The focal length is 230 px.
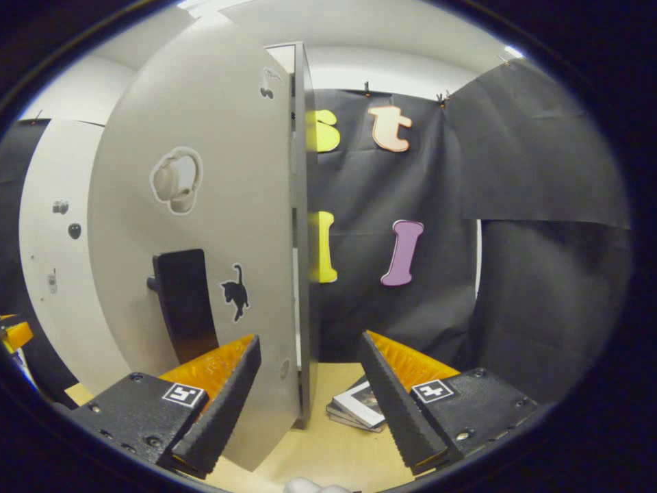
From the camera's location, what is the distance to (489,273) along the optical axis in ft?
2.21

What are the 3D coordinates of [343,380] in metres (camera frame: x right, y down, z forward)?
(0.073, 0.554, 0.671)

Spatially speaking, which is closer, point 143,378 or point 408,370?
point 143,378

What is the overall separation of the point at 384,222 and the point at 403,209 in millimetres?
99

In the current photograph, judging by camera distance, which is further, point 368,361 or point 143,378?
point 368,361

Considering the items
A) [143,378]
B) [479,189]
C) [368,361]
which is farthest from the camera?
[479,189]

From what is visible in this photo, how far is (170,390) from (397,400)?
9.6 cm

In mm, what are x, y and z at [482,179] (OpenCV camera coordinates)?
(607, -295, 663)

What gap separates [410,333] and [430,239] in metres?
0.47

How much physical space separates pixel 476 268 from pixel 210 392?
1.03 m

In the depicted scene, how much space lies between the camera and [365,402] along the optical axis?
0.44 m

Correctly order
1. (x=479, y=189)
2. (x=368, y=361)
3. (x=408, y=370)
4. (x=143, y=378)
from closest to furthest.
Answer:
(x=143, y=378), (x=408, y=370), (x=368, y=361), (x=479, y=189)

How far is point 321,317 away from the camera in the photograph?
0.87 metres

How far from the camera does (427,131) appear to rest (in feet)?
2.61

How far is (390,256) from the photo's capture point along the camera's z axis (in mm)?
856

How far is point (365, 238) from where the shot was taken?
856mm

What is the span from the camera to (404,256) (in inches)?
33.54

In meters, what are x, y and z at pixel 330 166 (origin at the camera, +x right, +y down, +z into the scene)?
(0.014, -0.366, 0.843)

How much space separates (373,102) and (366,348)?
109.2cm

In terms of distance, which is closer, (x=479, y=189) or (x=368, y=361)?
(x=368, y=361)

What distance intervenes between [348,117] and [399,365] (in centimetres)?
102.2

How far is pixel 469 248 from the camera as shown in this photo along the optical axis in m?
0.81

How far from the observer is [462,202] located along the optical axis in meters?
0.80
